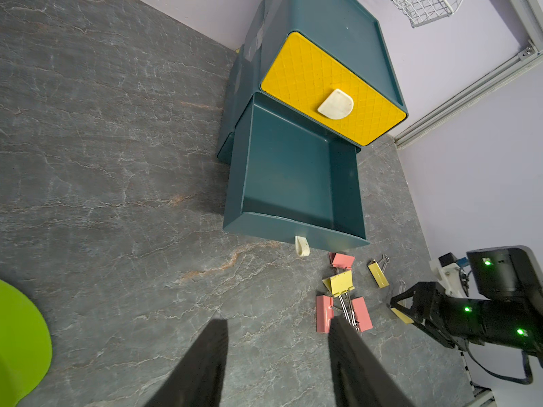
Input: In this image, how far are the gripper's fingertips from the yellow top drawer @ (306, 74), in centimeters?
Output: 24.0
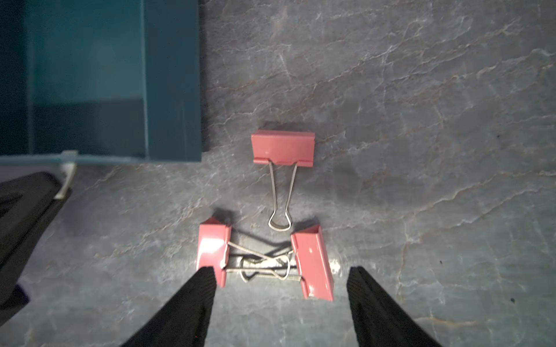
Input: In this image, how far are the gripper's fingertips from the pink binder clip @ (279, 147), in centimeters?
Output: 9.2
